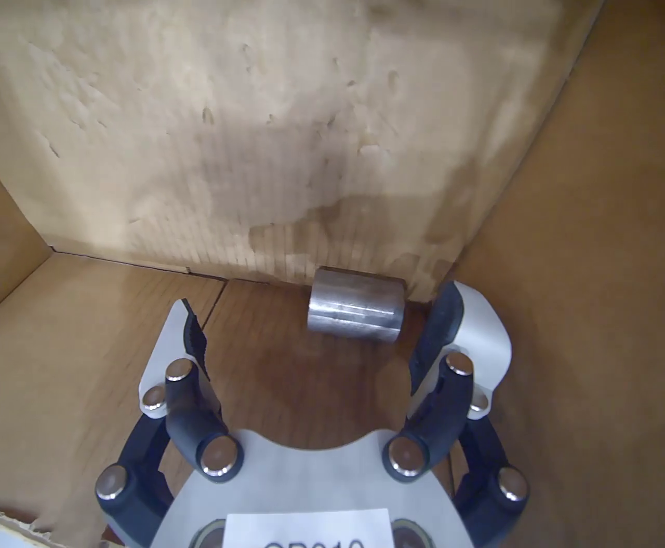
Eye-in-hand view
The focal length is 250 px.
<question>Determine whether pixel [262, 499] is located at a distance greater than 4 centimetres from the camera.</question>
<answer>Yes.</answer>
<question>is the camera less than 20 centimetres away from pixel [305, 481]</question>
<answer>Yes.</answer>
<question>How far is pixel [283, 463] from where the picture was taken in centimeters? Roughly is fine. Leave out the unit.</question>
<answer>6</answer>
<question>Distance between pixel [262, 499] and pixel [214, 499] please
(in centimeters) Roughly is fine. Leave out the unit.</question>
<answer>1</answer>
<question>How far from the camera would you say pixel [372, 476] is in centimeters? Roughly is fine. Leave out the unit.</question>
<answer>6</answer>
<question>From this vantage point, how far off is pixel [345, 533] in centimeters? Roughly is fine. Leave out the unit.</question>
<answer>5</answer>
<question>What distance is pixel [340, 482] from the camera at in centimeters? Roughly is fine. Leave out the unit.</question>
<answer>6</answer>
